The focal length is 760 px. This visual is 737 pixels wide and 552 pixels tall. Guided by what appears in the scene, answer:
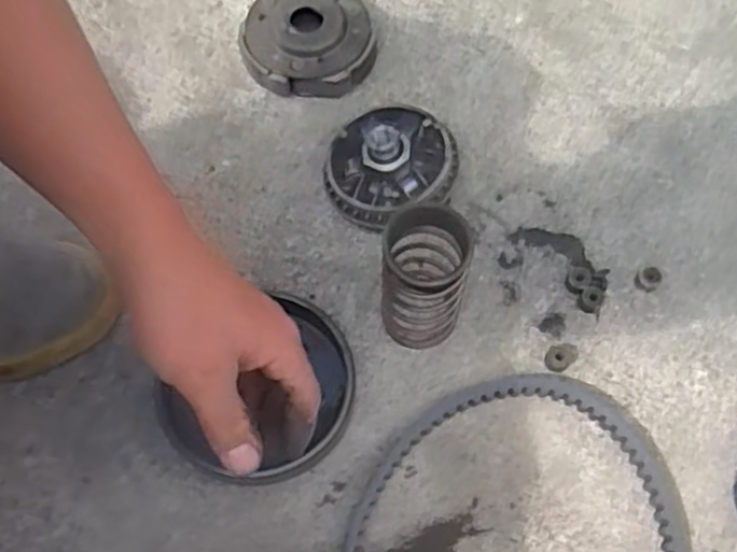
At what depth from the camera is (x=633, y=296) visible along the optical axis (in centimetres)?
57.4

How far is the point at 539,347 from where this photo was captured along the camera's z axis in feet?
1.844

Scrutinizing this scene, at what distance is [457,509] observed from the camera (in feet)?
1.688

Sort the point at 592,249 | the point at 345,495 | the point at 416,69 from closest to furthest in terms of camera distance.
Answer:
the point at 345,495
the point at 592,249
the point at 416,69

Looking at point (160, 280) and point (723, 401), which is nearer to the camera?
point (160, 280)

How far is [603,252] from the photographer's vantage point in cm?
58.8

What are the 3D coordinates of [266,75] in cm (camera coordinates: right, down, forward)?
(-8.2, -16.2, 63.5)

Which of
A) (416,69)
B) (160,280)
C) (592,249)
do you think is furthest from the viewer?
(416,69)

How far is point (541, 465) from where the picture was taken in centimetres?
52.7

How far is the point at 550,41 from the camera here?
0.671m

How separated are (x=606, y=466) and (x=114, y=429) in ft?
1.140

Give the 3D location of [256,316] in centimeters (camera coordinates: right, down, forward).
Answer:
(-5.7, 2.1, 39.5)

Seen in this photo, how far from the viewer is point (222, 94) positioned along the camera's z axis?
65.3cm

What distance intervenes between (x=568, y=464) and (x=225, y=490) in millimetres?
241

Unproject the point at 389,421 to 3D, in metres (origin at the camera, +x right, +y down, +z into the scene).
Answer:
(0.015, 0.105, 0.540)

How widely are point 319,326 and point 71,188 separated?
0.705 ft

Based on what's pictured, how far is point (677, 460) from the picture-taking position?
20.73 inches

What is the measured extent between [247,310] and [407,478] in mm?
202

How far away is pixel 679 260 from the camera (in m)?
0.588

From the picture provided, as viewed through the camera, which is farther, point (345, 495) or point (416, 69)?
point (416, 69)

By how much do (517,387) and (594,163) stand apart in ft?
0.675

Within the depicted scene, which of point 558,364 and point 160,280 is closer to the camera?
point 160,280

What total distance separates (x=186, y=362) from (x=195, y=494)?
17.9 centimetres
